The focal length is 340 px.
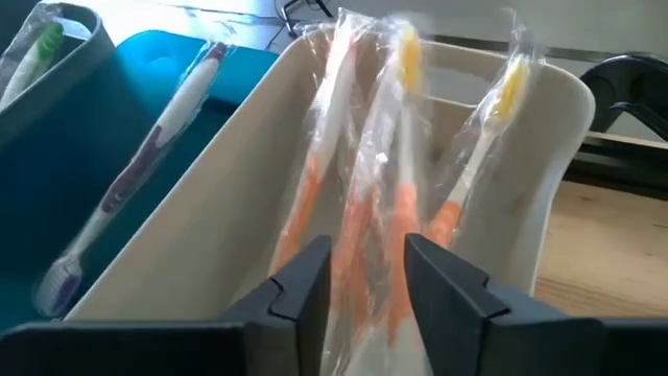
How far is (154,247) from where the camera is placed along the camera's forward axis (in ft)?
0.42

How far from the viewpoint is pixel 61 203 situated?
200 mm

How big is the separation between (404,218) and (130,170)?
0.526 feet

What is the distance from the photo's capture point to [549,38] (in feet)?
4.91

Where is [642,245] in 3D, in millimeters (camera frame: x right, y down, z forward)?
(158, 31, 176)

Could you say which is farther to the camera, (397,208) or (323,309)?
(397,208)

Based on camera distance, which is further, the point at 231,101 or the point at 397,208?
the point at 231,101

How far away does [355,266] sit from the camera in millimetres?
139

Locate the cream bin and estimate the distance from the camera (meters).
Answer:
(225,209), 0.154 meters

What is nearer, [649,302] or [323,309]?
[323,309]

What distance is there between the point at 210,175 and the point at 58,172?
4.95 inches

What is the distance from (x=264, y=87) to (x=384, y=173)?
2.67 inches

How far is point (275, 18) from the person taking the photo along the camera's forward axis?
1.82 m

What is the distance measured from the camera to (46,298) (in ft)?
0.60

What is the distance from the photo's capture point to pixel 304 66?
0.569 feet

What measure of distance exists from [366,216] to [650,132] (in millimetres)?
189

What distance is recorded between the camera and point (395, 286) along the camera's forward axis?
0.440 ft

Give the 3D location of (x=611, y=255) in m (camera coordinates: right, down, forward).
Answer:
(0.142, 0.035, 0.176)

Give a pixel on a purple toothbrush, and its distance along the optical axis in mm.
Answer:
(146, 171), 197 mm
